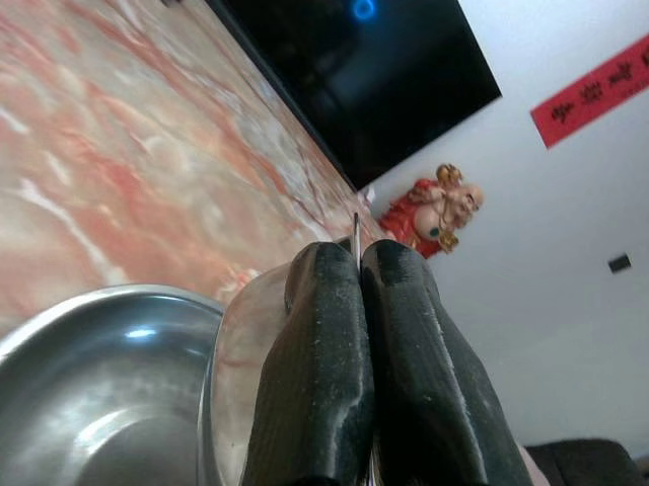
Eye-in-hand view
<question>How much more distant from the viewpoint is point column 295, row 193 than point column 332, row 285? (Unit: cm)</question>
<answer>Approx. 49.1 centimeters</answer>
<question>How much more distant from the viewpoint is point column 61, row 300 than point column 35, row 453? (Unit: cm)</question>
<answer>Approx. 4.6 centimeters</answer>
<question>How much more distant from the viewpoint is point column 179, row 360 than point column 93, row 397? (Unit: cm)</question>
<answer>Approx. 3.6 centimeters</answer>
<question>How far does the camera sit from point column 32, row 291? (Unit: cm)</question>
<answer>Approx. 17.6 centimeters</answer>
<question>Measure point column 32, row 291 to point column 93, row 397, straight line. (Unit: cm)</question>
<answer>Approx. 5.5 centimeters</answer>
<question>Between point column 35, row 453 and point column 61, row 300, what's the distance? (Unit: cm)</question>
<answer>Approx. 6.8 centimeters</answer>
